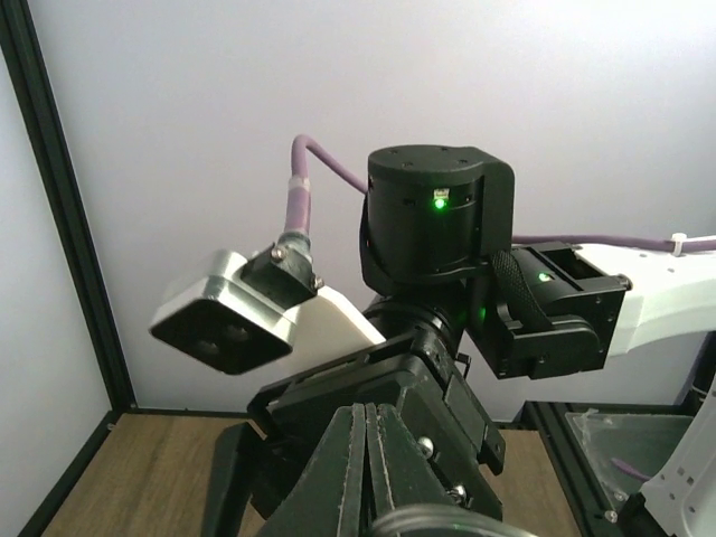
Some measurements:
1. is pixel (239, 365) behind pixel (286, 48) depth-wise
no
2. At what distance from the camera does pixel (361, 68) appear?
55.9 centimetres
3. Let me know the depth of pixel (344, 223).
65.1 centimetres
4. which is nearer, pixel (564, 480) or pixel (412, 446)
pixel (412, 446)
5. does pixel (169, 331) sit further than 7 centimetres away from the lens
yes
